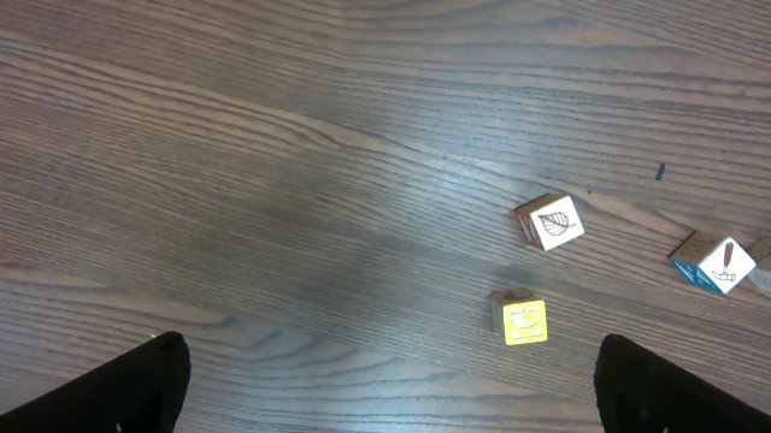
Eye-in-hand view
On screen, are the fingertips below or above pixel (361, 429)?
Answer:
Above.
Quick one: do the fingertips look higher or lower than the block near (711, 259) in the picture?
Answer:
Lower.
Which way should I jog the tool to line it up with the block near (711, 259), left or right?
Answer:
Right.
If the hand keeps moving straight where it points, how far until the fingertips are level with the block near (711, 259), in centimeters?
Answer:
About 16.3 cm.
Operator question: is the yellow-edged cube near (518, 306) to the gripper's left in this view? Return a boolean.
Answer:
False
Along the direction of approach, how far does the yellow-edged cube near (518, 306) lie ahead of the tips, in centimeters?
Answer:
About 14.7 cm.
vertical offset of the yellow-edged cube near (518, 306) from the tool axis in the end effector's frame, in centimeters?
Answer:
Down 10.3 cm.
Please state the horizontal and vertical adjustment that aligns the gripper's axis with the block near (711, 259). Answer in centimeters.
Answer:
Right 23.0 cm / down 7.5 cm.
